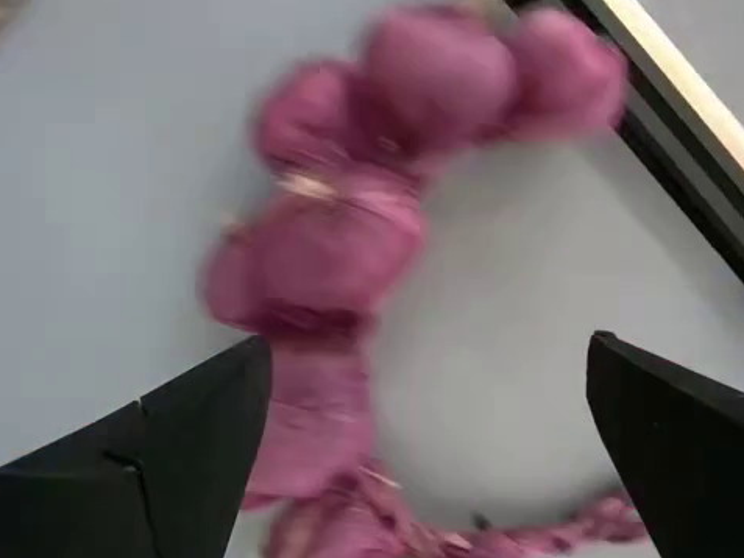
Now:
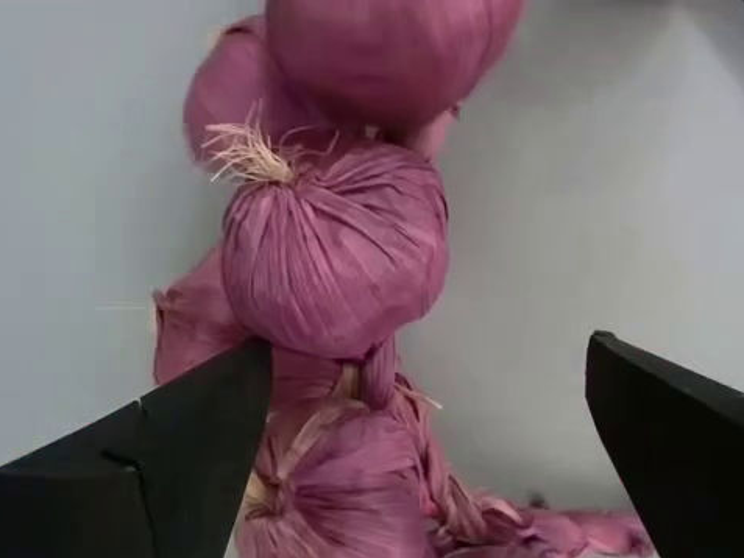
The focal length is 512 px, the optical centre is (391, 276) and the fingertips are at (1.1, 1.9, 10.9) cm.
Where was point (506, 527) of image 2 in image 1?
[460, 554]
